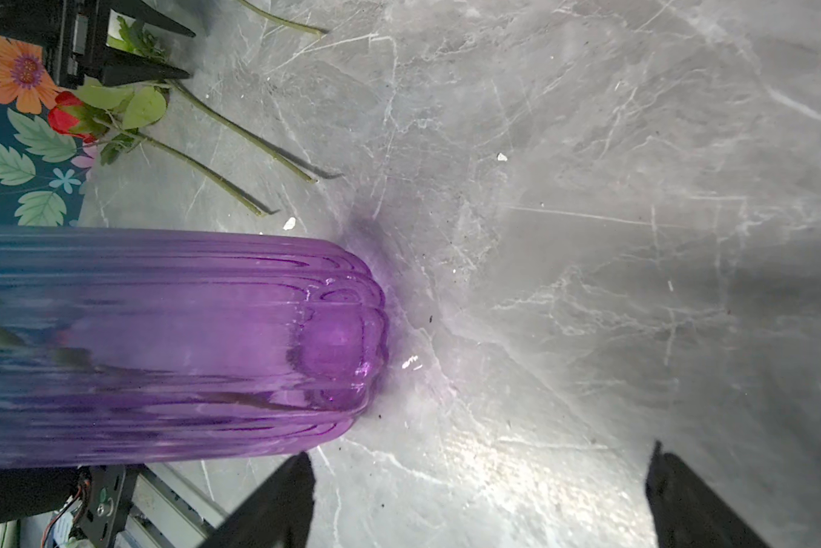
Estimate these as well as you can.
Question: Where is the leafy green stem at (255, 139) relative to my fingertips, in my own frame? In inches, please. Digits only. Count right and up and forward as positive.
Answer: [-7.2, +0.4, +11.0]

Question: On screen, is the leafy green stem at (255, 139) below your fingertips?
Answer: no

